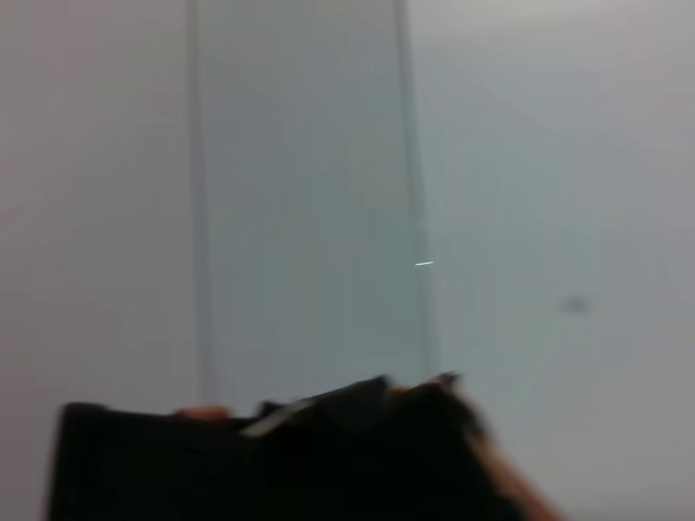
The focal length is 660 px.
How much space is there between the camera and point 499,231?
801mm

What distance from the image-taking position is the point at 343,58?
0.770m

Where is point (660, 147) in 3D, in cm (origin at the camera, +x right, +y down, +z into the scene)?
(33.2, -12.1, 72.0)

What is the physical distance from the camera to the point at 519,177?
0.793 m

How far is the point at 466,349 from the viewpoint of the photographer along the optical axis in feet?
2.659

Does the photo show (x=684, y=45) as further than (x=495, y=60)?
No

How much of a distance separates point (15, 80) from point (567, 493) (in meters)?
0.665

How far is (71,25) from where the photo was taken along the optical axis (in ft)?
1.665

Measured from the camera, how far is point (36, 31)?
1.621ft

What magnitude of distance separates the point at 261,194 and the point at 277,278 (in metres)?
0.081

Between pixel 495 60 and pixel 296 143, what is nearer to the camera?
pixel 296 143

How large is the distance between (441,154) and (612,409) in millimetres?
358

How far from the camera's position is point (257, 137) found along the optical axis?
24.57 inches

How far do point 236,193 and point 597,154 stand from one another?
0.411 meters

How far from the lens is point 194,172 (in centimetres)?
55.6

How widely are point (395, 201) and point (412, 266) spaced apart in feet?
0.278

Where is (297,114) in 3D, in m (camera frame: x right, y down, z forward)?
(-0.051, -0.149, 0.680)

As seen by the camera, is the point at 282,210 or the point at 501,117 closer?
the point at 282,210

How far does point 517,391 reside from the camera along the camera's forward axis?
2.550 ft

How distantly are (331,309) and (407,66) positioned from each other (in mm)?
363

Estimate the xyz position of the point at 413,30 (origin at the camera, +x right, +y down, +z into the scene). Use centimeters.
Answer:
(8.6, -30.1, 87.7)
